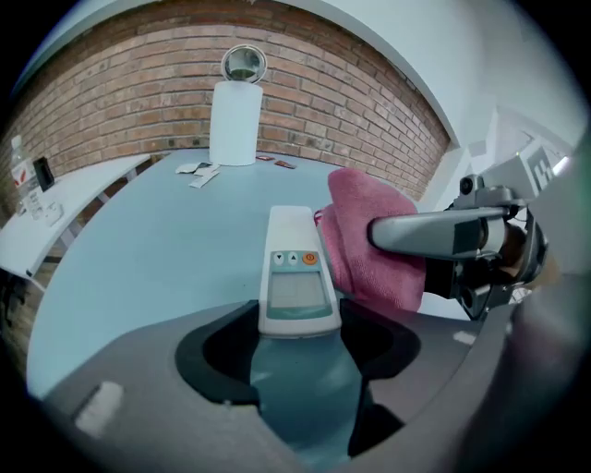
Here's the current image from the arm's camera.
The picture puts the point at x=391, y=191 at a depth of 11 cm.
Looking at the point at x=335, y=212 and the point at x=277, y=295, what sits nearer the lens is the point at x=277, y=295.
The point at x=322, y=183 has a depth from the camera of 38 cm.
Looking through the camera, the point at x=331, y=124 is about 56 cm away.
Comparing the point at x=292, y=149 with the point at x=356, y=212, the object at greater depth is the point at x=292, y=149.
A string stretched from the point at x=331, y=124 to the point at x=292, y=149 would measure 23 cm.
